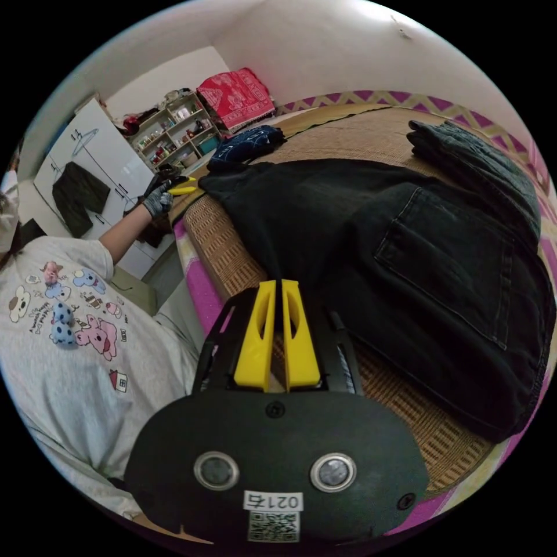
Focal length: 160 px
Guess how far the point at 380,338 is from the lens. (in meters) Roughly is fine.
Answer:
It's 0.12 meters away.
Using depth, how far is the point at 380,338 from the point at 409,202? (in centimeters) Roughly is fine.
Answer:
Around 18 centimeters.
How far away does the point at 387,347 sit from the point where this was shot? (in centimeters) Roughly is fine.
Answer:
Depth: 11 centimeters.
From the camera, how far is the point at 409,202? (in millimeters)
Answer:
It's 158 millimeters away.
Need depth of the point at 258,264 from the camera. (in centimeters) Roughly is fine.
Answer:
The depth is 23 centimeters.
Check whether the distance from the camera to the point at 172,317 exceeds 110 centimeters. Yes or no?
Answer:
no
